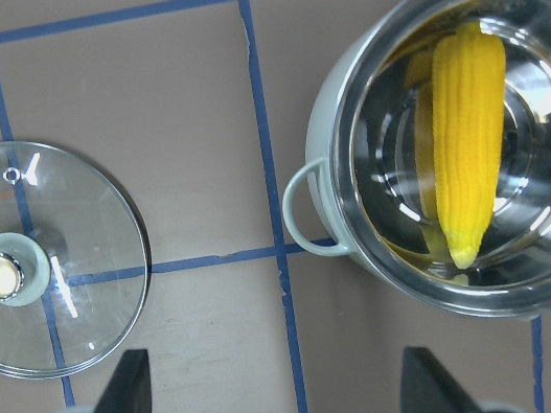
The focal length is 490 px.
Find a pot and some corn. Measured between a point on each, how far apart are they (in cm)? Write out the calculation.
Pot: pixel (372, 138), depth ~ 41.9 cm
Corn: pixel (467, 62), depth ~ 35.3 cm
Offset in the image plane ~ 6.5 cm
Depth offset = 41.9 - 35.3 = 6.6 cm
Straight-line distance = sqrt(offset in the image plane**2 + depth offset**2) = sqrt(6.5**2 + 6.6**2) = 9.3 cm
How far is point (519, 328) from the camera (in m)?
0.487
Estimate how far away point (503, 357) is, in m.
0.493
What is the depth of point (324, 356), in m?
0.497
